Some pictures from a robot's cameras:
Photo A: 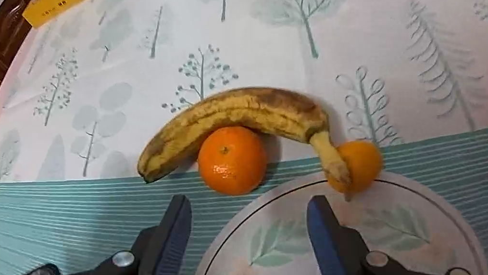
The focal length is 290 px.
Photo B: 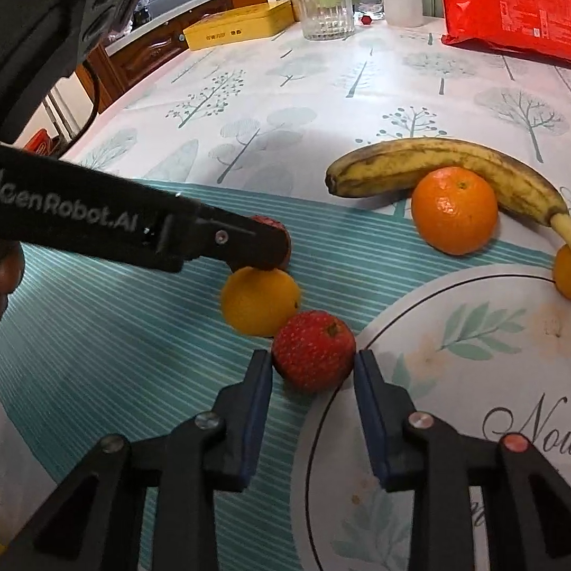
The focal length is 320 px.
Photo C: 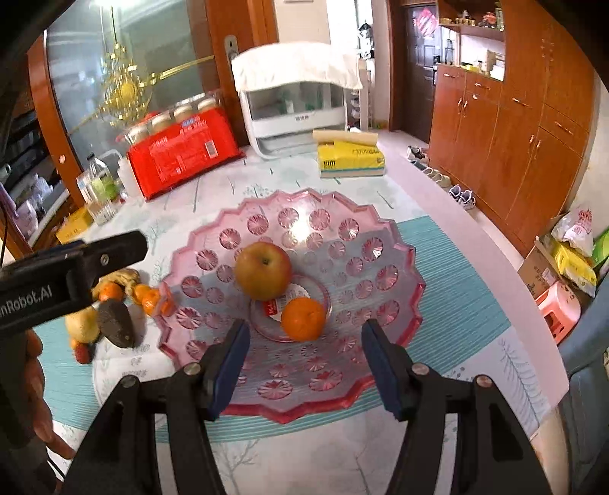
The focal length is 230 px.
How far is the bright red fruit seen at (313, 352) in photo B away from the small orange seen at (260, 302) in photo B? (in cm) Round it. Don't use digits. Four centimetres
